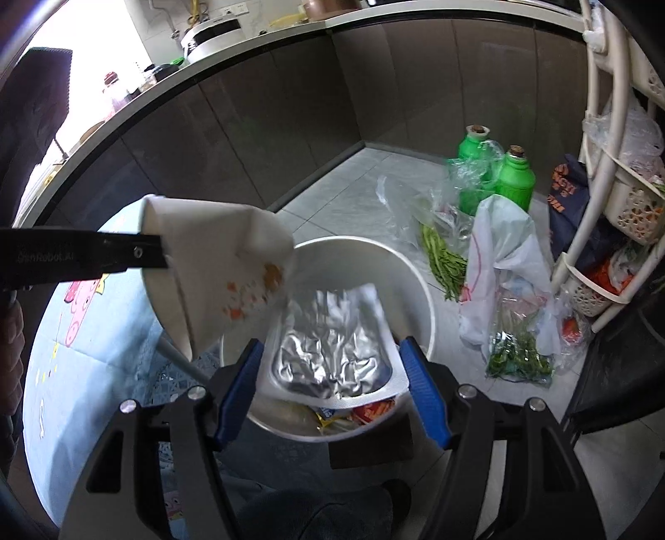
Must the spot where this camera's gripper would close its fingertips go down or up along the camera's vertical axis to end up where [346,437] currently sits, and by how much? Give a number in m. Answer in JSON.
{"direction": "down", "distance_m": 0.072}

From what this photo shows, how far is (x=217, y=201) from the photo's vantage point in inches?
36.93

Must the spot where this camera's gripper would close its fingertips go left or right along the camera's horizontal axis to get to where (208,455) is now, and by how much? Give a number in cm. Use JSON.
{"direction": "left", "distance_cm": 3.6}

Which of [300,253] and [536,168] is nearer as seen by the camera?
[300,253]

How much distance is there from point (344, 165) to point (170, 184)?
2.876 ft

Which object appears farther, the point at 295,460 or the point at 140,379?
the point at 295,460

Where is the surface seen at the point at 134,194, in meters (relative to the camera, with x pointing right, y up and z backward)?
(-0.711, 0.294, -0.671)

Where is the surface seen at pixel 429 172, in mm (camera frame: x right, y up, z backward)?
(446, 486, -1060)

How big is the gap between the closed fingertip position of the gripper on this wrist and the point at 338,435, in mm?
73

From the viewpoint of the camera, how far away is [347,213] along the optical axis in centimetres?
103.0

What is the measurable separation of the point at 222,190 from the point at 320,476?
105.6 cm

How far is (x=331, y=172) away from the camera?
4.149 ft

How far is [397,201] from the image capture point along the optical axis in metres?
0.718

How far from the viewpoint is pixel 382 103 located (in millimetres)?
1017

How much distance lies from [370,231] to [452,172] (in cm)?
38.7

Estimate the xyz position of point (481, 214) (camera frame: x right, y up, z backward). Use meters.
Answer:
(0.360, 0.150, -0.536)

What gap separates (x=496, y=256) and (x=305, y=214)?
79.8 centimetres

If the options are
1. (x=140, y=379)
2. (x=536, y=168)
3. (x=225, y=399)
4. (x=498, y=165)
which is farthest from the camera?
(x=536, y=168)

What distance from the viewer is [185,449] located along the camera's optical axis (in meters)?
0.047

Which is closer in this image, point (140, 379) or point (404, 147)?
point (140, 379)

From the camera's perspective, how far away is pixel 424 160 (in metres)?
1.123

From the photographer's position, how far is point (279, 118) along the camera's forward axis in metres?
0.932

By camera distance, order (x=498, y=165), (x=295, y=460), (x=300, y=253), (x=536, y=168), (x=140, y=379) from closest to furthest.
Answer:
(x=140, y=379)
(x=300, y=253)
(x=498, y=165)
(x=295, y=460)
(x=536, y=168)

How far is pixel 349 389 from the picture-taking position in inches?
4.28

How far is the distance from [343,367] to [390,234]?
832 millimetres

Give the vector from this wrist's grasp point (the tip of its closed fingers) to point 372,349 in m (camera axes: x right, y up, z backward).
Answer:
(0.017, 0.002, 0.013)

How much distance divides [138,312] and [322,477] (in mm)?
637
